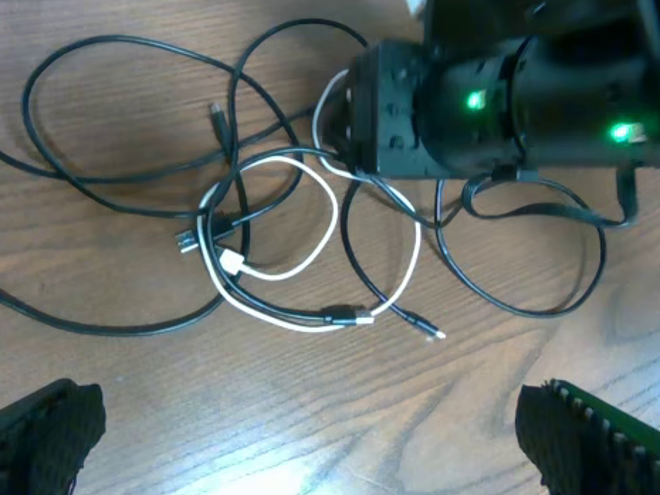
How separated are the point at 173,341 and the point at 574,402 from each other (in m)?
0.26

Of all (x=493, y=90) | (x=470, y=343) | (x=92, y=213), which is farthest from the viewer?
(x=470, y=343)

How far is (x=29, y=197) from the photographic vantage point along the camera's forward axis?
29.2 centimetres

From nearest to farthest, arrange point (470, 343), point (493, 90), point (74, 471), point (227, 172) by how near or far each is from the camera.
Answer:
point (74, 471), point (493, 90), point (227, 172), point (470, 343)

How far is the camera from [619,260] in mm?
431

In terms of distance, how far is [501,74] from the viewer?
180 mm

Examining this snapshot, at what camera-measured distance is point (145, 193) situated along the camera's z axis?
31.6 cm

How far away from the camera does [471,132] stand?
0.20m

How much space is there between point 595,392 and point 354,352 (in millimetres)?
213

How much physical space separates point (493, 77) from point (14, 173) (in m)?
0.29

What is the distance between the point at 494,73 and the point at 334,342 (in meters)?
0.21

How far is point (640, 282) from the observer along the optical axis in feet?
1.42

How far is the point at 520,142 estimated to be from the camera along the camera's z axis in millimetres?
183

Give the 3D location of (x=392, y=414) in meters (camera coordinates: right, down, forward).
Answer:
(0.044, 0.119, 0.328)

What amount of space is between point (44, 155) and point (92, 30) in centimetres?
10.8

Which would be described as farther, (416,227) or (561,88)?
(416,227)

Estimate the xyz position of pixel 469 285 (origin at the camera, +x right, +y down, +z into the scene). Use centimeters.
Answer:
(11.1, 3.1, 37.3)

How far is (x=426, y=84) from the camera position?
217mm

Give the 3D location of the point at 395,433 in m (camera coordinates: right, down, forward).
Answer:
(0.046, 0.131, 0.326)

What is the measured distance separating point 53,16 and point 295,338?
0.30 m

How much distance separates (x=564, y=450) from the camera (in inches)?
3.16

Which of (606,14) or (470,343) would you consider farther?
(470,343)

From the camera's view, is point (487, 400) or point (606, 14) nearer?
point (606, 14)
